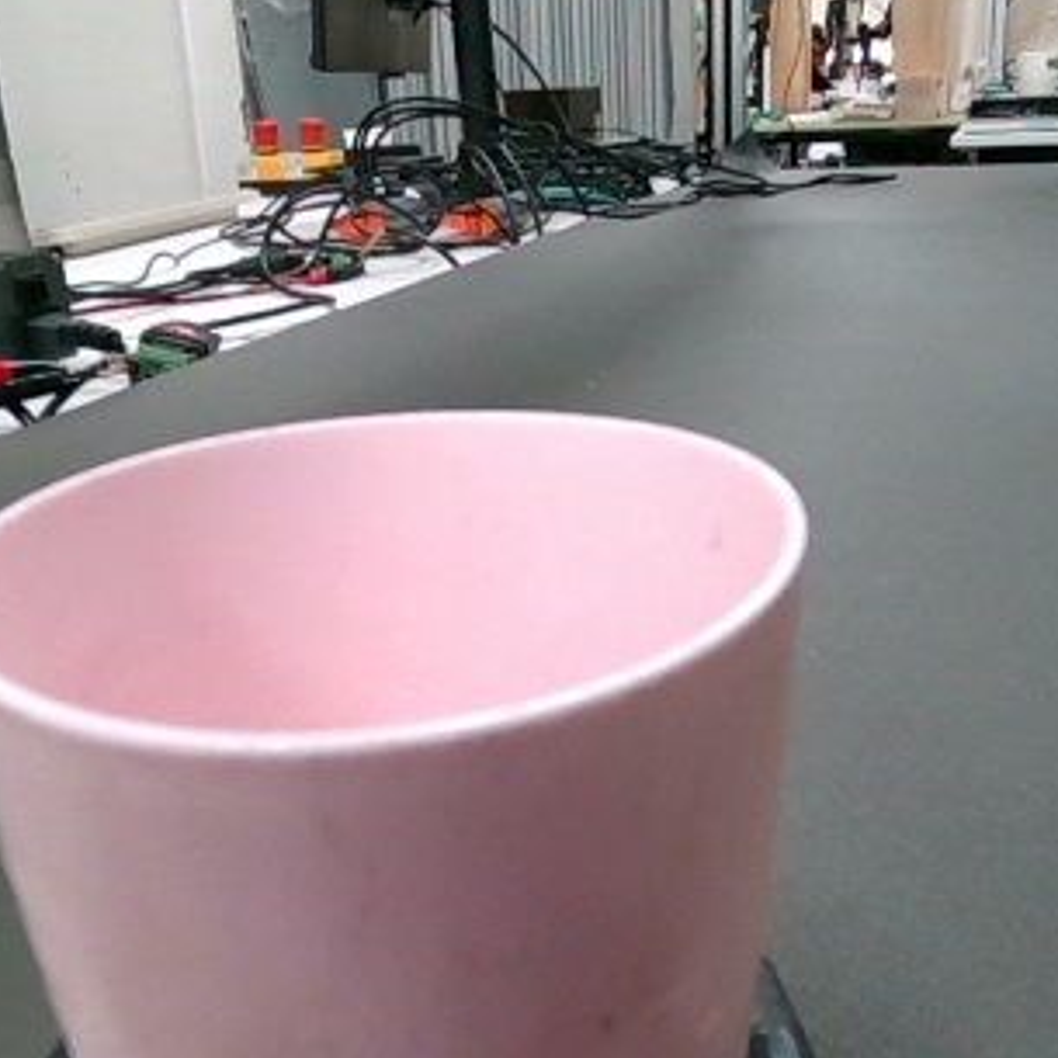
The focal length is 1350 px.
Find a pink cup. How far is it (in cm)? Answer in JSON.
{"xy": [470, 924], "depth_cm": 9.1}
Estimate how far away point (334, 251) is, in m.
1.039
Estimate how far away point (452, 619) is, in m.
0.147
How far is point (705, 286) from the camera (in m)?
0.809
